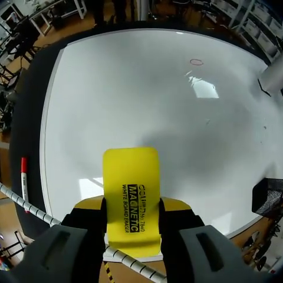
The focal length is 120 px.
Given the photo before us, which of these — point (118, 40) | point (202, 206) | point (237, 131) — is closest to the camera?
point (202, 206)

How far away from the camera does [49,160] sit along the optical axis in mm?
198

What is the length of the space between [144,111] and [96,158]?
0.381 feet

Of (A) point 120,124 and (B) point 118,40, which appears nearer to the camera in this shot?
(A) point 120,124

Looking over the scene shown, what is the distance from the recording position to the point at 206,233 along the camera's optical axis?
0.04 metres

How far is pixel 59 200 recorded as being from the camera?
18.5 centimetres

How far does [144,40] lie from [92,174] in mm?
338

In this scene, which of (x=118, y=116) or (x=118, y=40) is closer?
(x=118, y=116)

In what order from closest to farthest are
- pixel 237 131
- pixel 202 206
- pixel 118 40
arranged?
pixel 202 206, pixel 237 131, pixel 118 40

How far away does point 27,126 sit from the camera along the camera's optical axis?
0.21 meters

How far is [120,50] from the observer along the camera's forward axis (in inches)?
9.44

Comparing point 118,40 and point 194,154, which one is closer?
point 194,154

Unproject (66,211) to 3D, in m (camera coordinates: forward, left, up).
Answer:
(0.182, 0.143, -0.137)

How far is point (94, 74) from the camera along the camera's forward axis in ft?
0.75

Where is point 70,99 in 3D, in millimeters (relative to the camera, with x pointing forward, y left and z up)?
(218, 146, 89)

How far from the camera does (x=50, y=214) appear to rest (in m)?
0.18

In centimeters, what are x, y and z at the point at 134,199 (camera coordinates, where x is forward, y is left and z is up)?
(9.1, 0.5, -4.6)

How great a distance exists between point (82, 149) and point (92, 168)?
0.128 ft

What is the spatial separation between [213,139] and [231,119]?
0.07 m

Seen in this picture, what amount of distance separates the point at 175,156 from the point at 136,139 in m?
0.07

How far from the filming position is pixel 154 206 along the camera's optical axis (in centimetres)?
9.1

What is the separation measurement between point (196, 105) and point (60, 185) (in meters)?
0.30

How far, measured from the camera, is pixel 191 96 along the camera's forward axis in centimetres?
21.9
